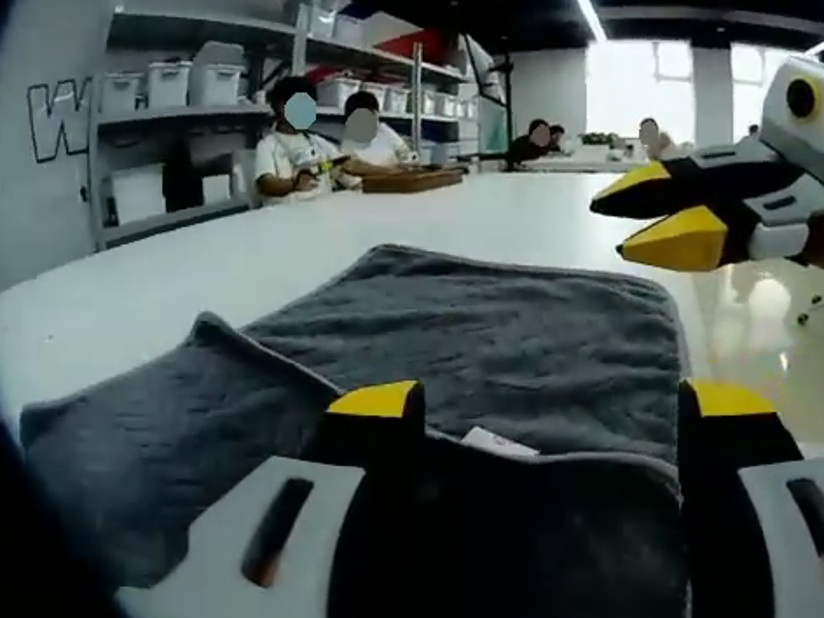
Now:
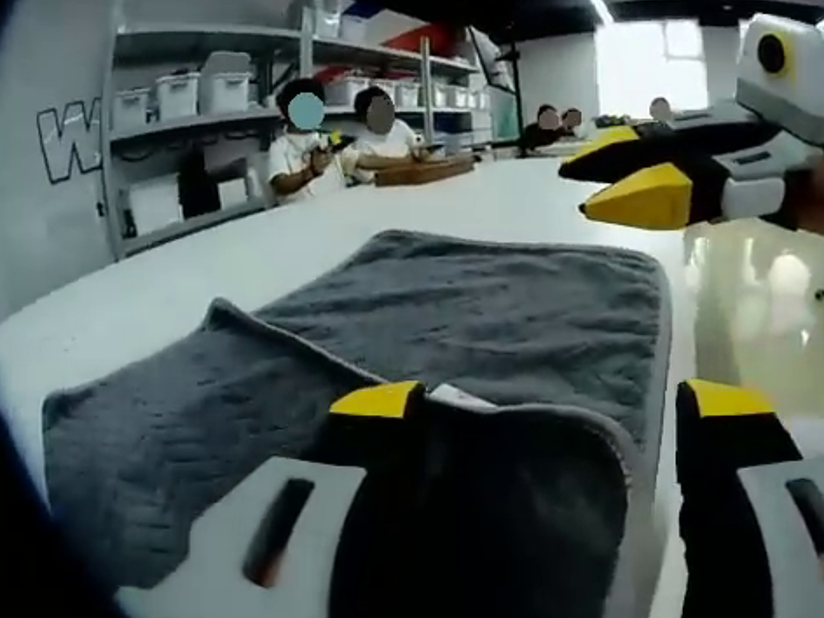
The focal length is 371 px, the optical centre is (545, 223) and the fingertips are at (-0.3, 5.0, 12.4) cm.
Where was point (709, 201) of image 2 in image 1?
[738, 244]
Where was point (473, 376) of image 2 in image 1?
[500, 414]
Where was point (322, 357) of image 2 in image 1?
[322, 386]
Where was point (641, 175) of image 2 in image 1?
[678, 218]
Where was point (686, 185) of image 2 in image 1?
[722, 231]
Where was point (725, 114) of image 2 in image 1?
[748, 152]
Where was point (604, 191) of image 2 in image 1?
[642, 232]
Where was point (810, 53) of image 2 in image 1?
out of view
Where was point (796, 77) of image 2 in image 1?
[823, 123]
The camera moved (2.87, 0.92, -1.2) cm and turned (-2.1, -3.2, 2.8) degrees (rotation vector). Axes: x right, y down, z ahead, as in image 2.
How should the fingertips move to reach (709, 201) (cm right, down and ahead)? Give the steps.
Match in image 1: (738, 244)
Lens distortion: too large to triangulate
Estimated depth ≈ 15.6 cm
Right of the camera ≈ 7.4 cm
Down from the camera ≈ -1.0 cm
From the fingertips = (right, down, depth) − fingertips = (7.4, -1.0, 15.6) − (-0.3, 5.0, 12.4) = (7.7, -6.0, 3.2) cm
Between the fingers? no
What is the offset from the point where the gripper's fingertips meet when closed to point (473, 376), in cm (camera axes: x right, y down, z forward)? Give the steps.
Match in image 1: (500, 414)
Lens distortion: large, but it has little effect on this depth
Without the rotation = (500, 414) rotated by (2.1, 3.2, -2.8) degrees = (530, 398)
Shift in x = 530 − 473 = 57 px
Pixels from centre = 530 − 545 = -15 px
Depth = (focal length × move right − pixels from centre × move ahead) ÷ shift = (371 × 2.87 − (-15) × (-1.2)) ÷ 57 = (1064.77 − 18) ÷ 57 = 1046.77 ÷ 57 = 18.4 cm
Right of the camera ≈ -3.8 cm
Down from the camera ≈ 8.2 cm
From the fingertips = (right, down, depth) − fingertips = (-3.8, 8.2, 18.4) − (-0.3, 5.0, 12.4) = (-3.5, 3.2, 6.0) cm
Between the fingers? no
